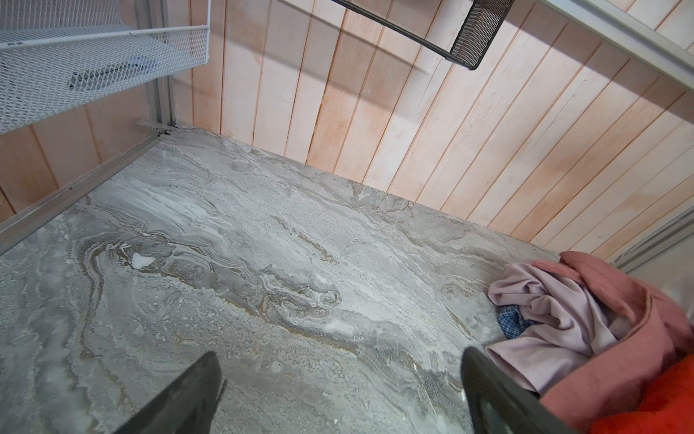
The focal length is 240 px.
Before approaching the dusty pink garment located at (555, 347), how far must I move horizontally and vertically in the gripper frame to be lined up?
27.3 cm right / 18.0 cm down
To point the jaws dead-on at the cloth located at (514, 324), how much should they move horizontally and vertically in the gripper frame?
26.6 cm right / 20.5 cm down
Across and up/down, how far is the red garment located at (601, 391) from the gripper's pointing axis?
28.4 cm right / 18.1 cm down
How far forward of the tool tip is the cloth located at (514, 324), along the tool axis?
19.9 cm
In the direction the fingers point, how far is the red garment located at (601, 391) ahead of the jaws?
9.3 cm
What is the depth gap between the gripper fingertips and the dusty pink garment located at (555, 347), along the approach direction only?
14.2 cm
